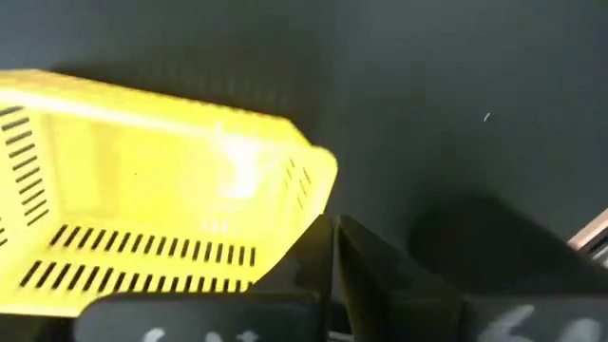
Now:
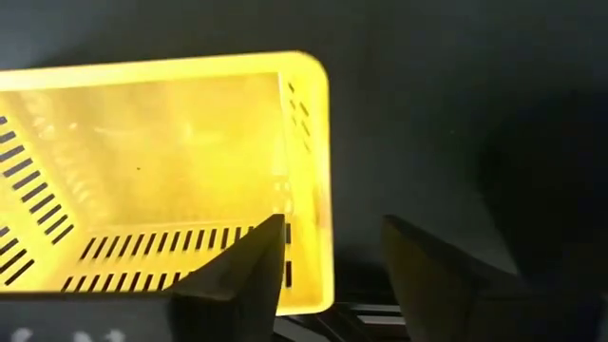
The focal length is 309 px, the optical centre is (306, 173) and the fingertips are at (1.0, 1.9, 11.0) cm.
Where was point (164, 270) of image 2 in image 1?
[138, 270]
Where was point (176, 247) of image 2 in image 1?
[150, 250]
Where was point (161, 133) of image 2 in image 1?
[161, 156]
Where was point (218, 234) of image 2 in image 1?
[191, 245]
